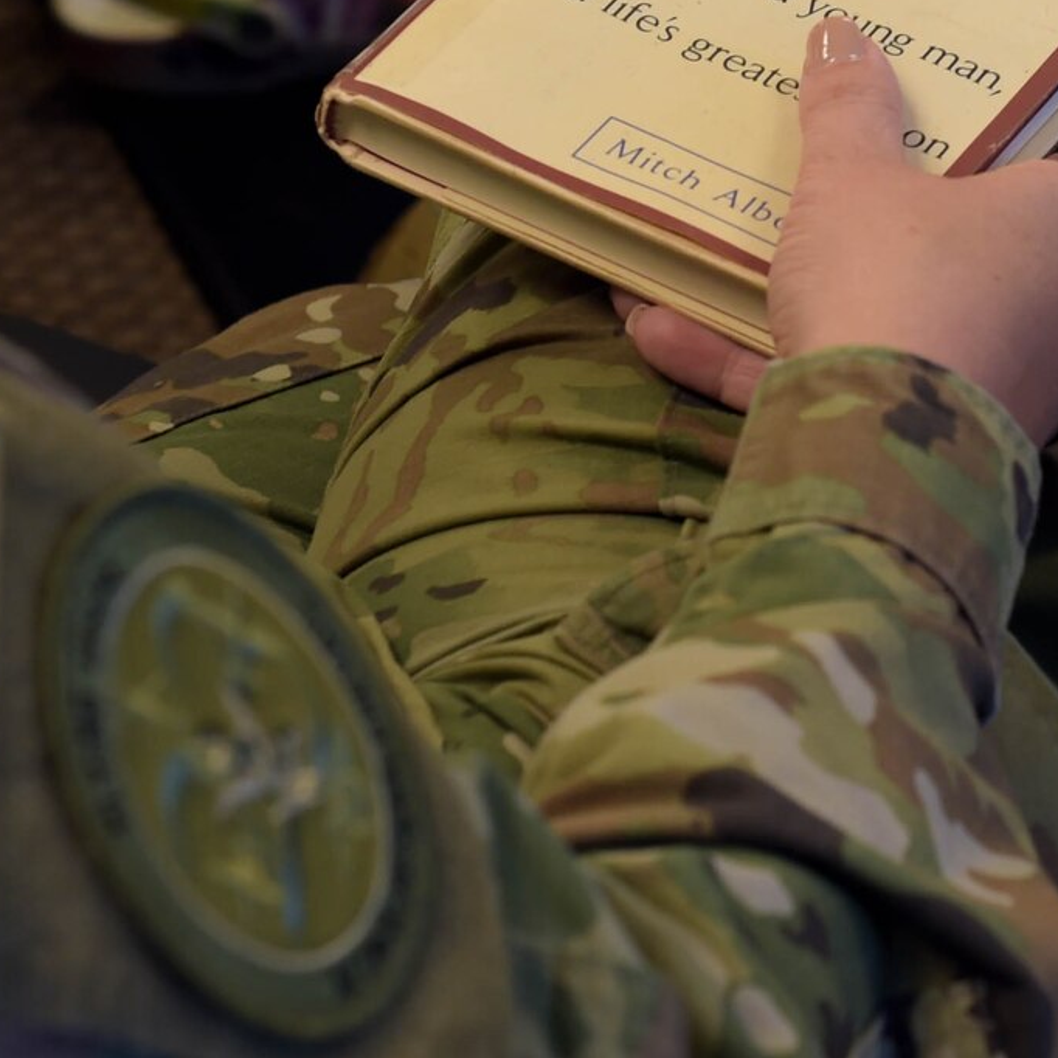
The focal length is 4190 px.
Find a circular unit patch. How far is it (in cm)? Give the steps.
Location: (235, 765)
Edges: (117, 498), (359, 1026)
Size in the image = √((359 - 117)² + (1026 - 498)²) = 581 px
Real size ≈ 8.8 cm
Depth = focal length · real size / size in the image = 4190 · 8.8 / 581 = 63.5 cm
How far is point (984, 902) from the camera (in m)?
0.711
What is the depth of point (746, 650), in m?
0.721
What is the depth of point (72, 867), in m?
0.609
